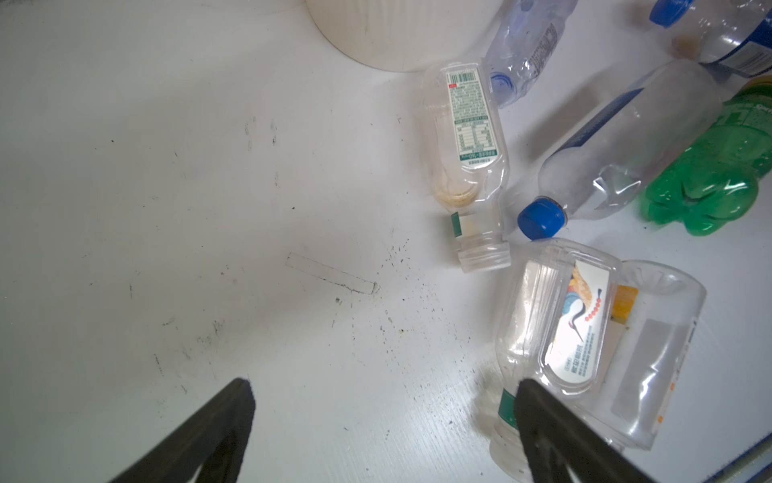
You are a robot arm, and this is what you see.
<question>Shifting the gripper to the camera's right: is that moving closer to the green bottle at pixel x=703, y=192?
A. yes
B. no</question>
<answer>A</answer>
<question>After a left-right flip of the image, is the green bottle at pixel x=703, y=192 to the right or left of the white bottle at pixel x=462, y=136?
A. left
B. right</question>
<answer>A</answer>
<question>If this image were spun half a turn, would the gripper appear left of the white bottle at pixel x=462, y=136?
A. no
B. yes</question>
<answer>A</answer>
